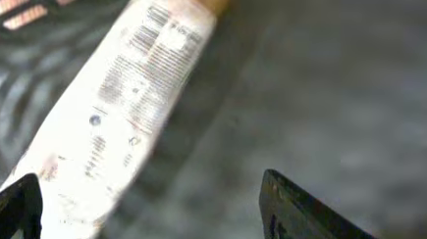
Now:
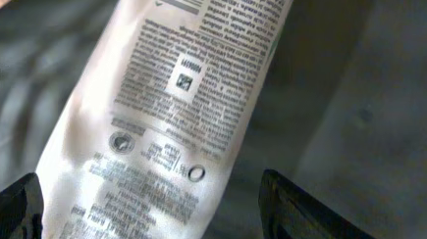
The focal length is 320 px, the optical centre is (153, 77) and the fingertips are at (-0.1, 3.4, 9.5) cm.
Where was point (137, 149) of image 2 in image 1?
[103, 125]
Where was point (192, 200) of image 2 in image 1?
[129, 156]
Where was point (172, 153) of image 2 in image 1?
[122, 129]
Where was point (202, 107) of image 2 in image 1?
[142, 105]
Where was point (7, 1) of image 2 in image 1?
[29, 22]
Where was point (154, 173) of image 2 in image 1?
[110, 139]
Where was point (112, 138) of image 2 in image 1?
[90, 117]
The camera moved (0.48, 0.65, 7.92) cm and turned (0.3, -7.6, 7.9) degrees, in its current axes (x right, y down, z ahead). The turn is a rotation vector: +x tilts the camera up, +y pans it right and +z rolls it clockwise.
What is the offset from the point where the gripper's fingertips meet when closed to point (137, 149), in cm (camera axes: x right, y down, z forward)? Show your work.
In image 1: (103, 125)
Lens distortion: small, but the shift is too small to rely on once the turn is undone
Depth by eye ≈ 10.4 cm
Right of the camera = (x - centre x) × depth / focal length = (137 - 153) × 10.4 / 320 = -0.5 cm
Down from the camera = (y - centre y) × depth / focal length = (149 - 77) × 10.4 / 320 = 2.3 cm
From the fingertips = (right, down, depth) - fingertips = (-0.5, 2.3, 10.4) - (-0.1, 3.4, 9.5) = (-0.4, -1.1, 0.9) cm
Between the fingers? maybe
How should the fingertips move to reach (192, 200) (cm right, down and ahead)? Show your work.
In image 1: (129, 156)
Lens distortion: small
Corrected for the turn = (129, 156) rotated by (-0.3, 7.6, -7.9) degrees = (183, 157)
Shift in y = 157 - 200 = -43 px
Pixels from centre = 157 - 77 = 80 px
Depth = (focal length × move down - pixels from centre × move ahead) / shift = (320 × 0.65 - 80 × 7.92) / (-43) = (208 - 633.6) / (-43) = -425.6 / (-43) = 9.9 cm
Right of the camera = (x - centre x) × depth / focal length = (192 - 153) × 9.9 / 320 = 1.2 cm
Down from the camera = (y - centre y) × depth / focal length = (200 - 77) × 9.9 / 320 = 3.8 cm
From the fingertips = (right, down, depth) - fingertips = (1.2, 3.8, 9.9) - (-0.1, 3.4, 9.5) = (1.3, 0.4, 0.4) cm
Between the fingers? yes
